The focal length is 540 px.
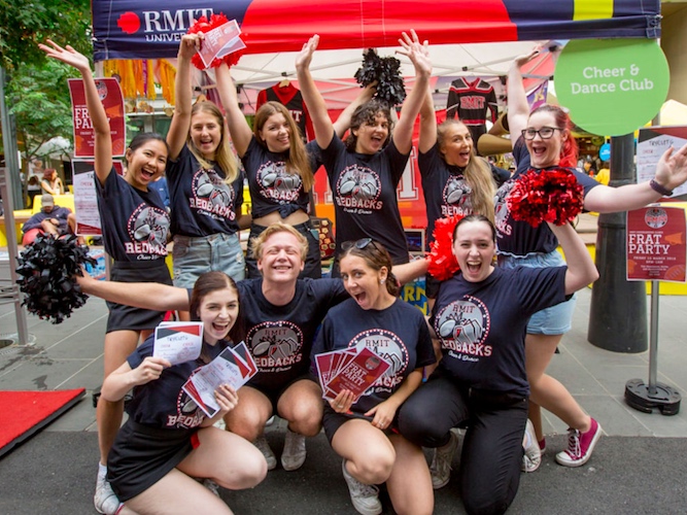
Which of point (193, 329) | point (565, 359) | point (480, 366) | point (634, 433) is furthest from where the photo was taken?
point (565, 359)

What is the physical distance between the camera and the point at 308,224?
11.6 ft

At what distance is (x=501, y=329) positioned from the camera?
256 centimetres

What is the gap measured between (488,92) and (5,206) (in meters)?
5.23

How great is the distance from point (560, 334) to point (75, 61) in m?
2.91

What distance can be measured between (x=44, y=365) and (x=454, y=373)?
12.0 feet

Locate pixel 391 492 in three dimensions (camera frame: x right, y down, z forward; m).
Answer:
(0.22, 1.09, 2.48)

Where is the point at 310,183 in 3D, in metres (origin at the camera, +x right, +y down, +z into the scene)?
(-0.22, -0.49, 3.56)

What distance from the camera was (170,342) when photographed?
2108mm

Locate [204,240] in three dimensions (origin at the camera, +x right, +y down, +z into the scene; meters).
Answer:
(-0.85, -0.10, 3.31)

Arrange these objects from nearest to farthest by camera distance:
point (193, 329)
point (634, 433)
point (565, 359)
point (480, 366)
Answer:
point (193, 329)
point (480, 366)
point (634, 433)
point (565, 359)

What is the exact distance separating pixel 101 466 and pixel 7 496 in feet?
1.69

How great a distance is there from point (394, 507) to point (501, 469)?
1.71ft

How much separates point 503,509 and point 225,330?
1.52 m

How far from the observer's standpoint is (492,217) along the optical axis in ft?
11.0

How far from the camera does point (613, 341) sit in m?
4.65

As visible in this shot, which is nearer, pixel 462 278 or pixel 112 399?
pixel 112 399

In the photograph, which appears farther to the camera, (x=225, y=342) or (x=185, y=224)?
(x=185, y=224)

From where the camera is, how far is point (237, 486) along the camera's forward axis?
2404 mm

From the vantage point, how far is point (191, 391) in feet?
7.29

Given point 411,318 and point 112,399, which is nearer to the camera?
point 112,399

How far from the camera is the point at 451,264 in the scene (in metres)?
2.79

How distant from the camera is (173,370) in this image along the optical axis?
232 centimetres
